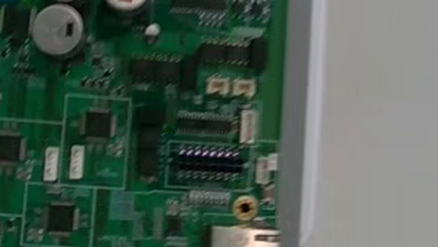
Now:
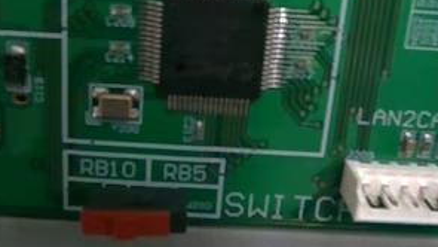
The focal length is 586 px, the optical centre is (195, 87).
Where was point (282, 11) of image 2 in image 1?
[78, 209]
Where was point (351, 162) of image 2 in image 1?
out of view
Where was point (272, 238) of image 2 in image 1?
out of view
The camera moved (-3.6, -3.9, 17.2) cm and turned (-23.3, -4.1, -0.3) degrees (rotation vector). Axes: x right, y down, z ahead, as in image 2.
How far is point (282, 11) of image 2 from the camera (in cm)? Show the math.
Match in image 1: (78, 209)
Lens distortion: small
With the camera's turn undone = (78, 209) rotated by (23.3, 4.1, 0.3) degrees = (122, -33)
Shift in x = 122 - 282 = -160 px
Pixels from centre = 122 - 195 = -73 px
Depth = (focal length * move right - pixels from centre * move ahead) / shift = (586 * (-3.6) - (-73) * 17.2) / (-160) = (-2109.6 - (-1255.6)) / (-160) = -854 / (-160) = 5.3 cm
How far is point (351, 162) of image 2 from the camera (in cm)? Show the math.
Match in image 1: out of view, so can't triangulate
Depth ~ 6.0 cm
